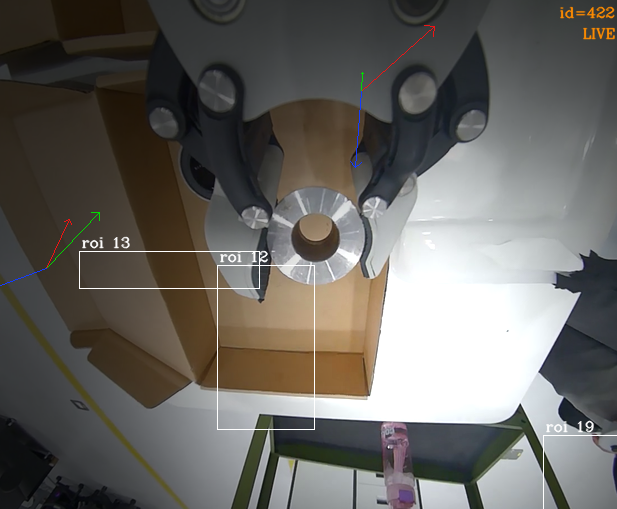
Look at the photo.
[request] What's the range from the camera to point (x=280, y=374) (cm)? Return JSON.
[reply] {"result_cm": 33.0}
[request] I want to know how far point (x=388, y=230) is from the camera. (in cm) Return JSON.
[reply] {"result_cm": 10.5}
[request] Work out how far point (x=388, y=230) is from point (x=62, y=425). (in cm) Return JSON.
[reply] {"result_cm": 312.5}
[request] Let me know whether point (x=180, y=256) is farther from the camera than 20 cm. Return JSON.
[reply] {"result": true}
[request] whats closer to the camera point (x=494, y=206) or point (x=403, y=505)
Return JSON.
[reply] {"result": "point (x=494, y=206)"}
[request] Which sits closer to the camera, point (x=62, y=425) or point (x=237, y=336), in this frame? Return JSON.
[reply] {"result": "point (x=237, y=336)"}
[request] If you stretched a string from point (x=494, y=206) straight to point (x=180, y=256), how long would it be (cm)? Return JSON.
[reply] {"result_cm": 32.4}
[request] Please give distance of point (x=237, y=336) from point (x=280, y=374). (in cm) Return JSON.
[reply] {"result_cm": 8.1}
